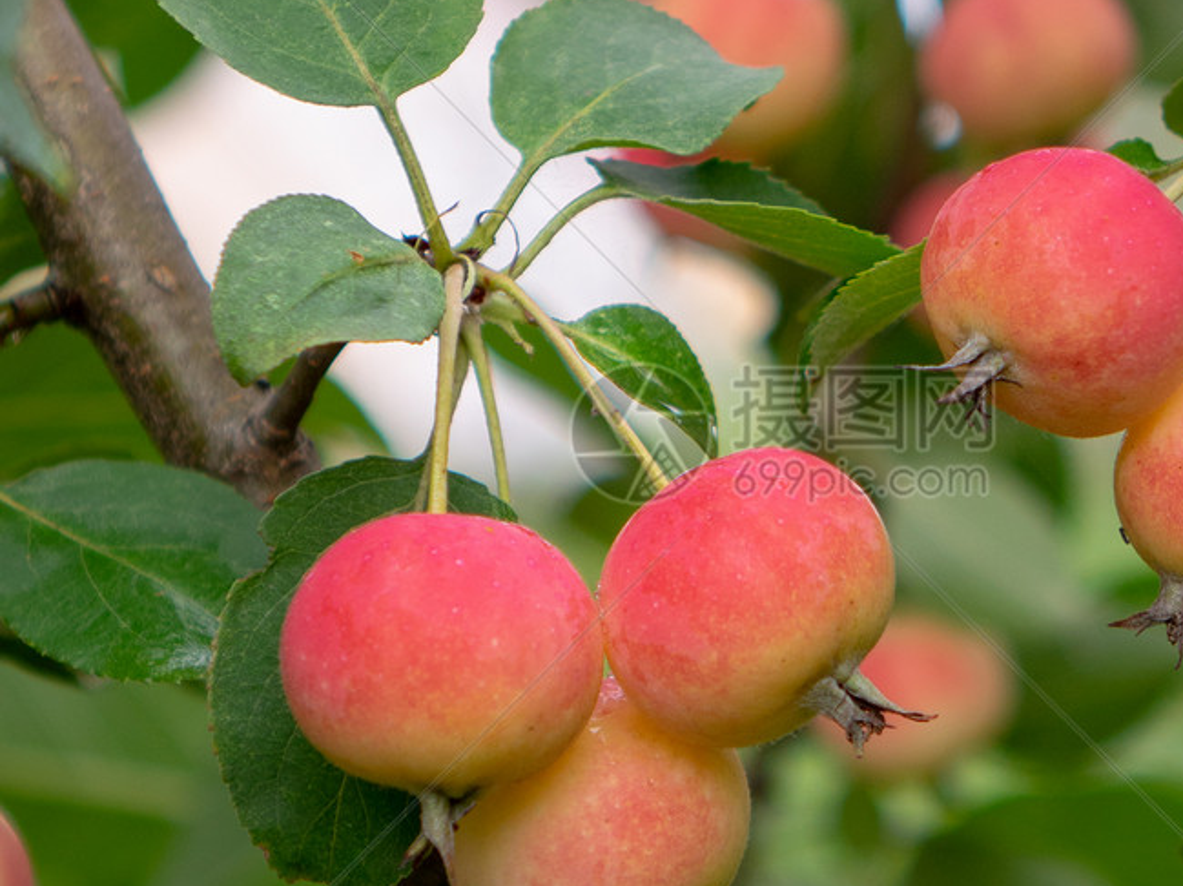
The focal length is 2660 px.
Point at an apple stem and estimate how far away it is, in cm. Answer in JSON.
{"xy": [447, 380], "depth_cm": 26.9}
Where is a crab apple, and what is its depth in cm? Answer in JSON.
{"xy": [440, 651], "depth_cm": 25.1}
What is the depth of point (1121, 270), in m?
0.268
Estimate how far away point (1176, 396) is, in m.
0.282
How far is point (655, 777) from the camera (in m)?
0.269
